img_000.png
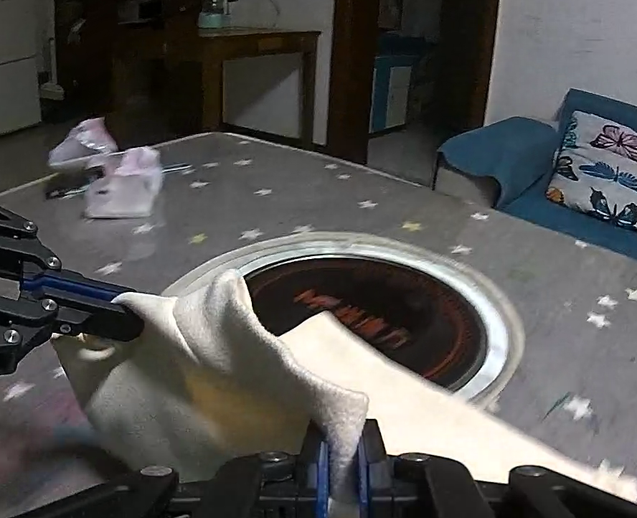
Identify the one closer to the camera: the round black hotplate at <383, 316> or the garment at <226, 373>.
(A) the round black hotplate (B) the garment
(B) the garment
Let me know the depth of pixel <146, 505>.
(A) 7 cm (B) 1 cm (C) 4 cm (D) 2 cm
(A) 7 cm
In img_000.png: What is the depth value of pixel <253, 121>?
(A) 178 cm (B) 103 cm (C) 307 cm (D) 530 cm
(C) 307 cm
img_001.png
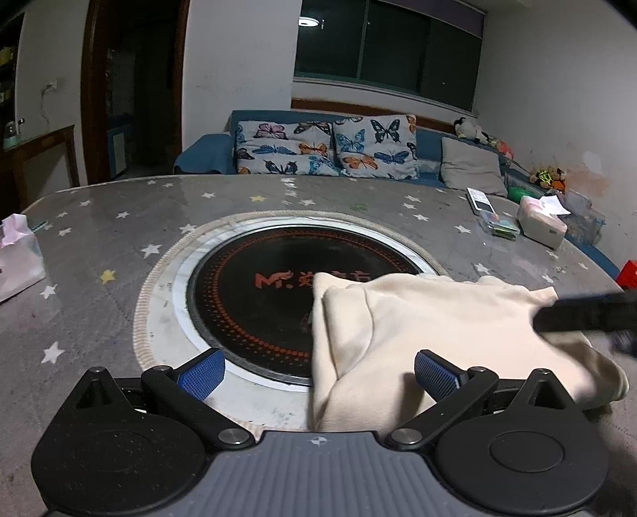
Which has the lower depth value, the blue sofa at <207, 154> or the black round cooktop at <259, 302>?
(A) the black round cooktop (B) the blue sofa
(A) the black round cooktop
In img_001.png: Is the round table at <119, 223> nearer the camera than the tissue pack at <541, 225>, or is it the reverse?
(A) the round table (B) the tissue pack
(A) the round table
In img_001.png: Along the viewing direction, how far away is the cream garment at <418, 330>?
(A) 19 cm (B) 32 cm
(A) 19 cm
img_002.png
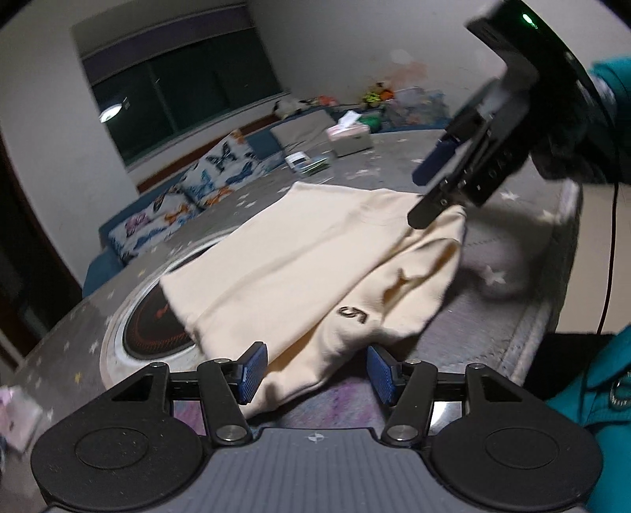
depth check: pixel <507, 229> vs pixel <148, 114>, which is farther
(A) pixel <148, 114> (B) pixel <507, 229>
(A) pixel <148, 114>
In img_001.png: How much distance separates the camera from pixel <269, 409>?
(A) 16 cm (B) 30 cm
(A) 16 cm
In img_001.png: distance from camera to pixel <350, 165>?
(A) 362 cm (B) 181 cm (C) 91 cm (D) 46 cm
(B) 181 cm
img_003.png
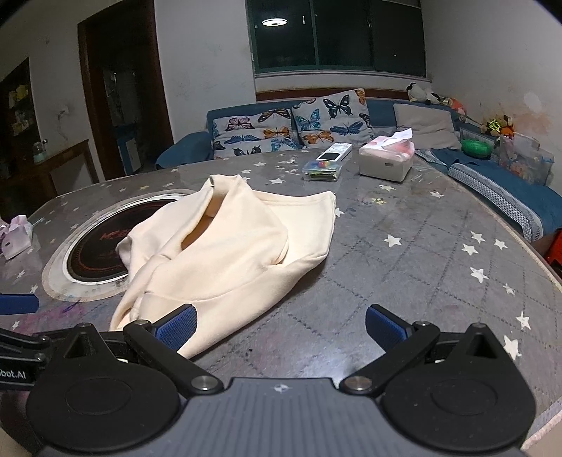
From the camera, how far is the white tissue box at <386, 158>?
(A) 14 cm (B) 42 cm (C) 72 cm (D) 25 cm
(B) 42 cm
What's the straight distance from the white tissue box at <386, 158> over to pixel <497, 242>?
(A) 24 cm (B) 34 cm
(A) 24 cm
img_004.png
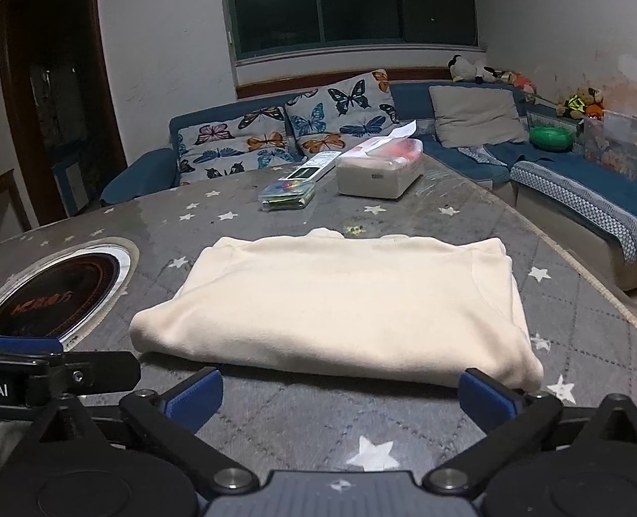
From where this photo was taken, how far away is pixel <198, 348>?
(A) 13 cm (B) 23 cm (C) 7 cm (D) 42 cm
(B) 23 cm
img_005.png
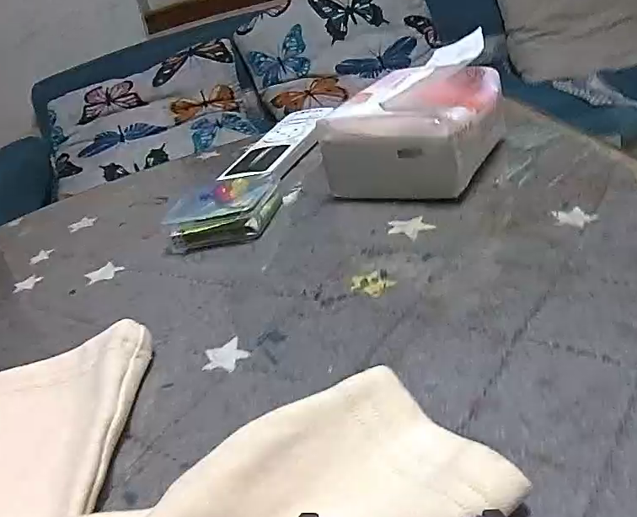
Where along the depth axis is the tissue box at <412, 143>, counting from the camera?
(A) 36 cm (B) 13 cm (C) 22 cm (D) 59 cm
(A) 36 cm
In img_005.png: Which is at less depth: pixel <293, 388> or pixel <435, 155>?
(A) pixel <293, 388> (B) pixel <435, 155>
(A) pixel <293, 388>
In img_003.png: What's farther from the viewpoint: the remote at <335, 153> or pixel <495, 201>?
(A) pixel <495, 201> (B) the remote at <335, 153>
(A) pixel <495, 201>
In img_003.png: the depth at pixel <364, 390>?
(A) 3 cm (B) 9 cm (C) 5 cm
(C) 5 cm
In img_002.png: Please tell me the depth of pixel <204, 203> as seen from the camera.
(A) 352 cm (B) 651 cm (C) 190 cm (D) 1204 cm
(C) 190 cm
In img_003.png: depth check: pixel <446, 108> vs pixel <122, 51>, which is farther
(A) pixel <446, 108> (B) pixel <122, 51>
(B) pixel <122, 51>
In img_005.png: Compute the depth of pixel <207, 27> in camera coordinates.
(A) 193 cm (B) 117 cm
(A) 193 cm
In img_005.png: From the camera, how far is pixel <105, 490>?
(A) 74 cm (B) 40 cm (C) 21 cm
(C) 21 cm
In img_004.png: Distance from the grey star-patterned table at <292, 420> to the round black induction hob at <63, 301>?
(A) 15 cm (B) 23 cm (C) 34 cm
(C) 34 cm
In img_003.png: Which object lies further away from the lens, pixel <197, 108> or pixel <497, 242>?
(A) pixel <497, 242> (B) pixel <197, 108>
(B) pixel <197, 108>
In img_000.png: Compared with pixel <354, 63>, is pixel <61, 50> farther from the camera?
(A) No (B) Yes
(B) Yes
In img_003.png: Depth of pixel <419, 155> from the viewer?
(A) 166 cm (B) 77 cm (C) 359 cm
(A) 166 cm
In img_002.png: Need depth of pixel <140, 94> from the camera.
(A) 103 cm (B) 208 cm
(B) 208 cm
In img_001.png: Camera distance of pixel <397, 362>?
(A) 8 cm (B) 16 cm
(B) 16 cm
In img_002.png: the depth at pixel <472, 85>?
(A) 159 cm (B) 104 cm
(A) 159 cm
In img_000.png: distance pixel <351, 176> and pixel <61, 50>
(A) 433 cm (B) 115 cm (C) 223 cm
(A) 433 cm
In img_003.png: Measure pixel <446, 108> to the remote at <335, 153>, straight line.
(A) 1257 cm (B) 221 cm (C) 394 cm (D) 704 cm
(B) 221 cm
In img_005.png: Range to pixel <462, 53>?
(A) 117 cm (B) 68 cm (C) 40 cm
(C) 40 cm
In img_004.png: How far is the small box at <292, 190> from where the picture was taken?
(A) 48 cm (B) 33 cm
(A) 48 cm
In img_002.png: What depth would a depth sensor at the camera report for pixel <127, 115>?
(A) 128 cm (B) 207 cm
(B) 207 cm
